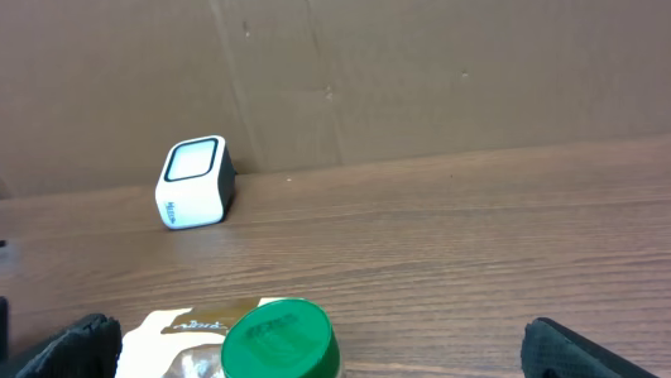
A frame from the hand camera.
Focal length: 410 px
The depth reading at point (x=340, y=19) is 56.5 cm.
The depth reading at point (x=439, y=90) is 58.6 cm.
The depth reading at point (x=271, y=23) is 58.5 cm.
